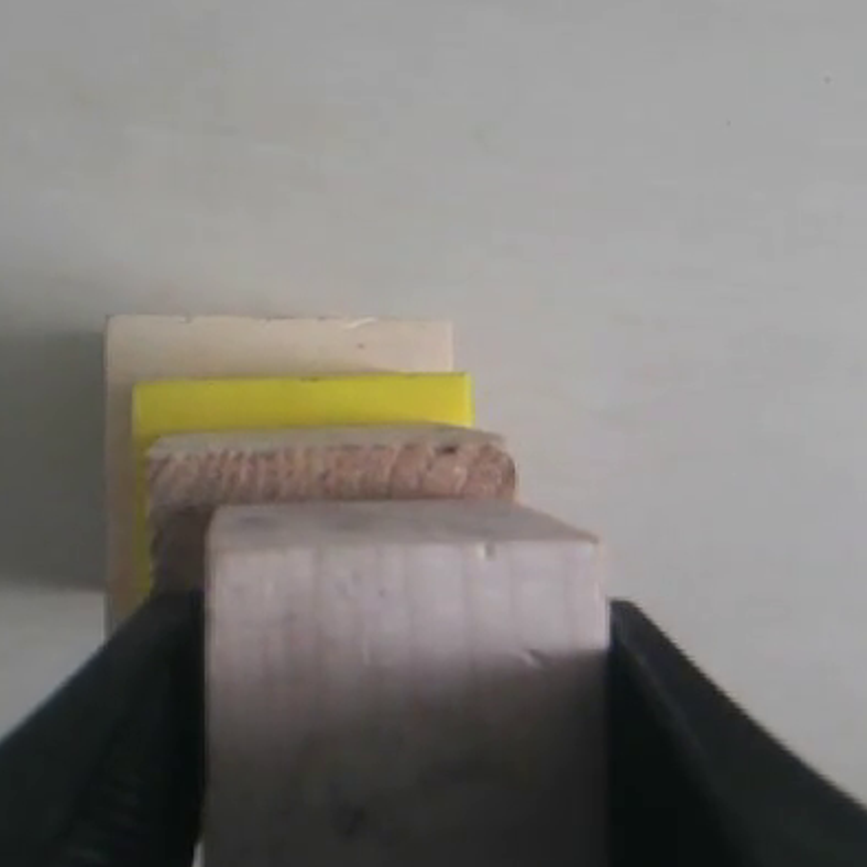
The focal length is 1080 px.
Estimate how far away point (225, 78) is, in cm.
32.2
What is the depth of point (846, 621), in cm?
35.5
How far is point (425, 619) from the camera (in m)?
0.104
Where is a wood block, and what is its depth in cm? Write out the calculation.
Location: (408, 648)
Edge pixels: (207, 732), (601, 732)
Apparent size = 601 - 207 = 394 px
Actual size ≈ 3.7 cm
Distance = focal length × actual size / apparent size = 1080 × 3.7 / 394 = 10.1 cm
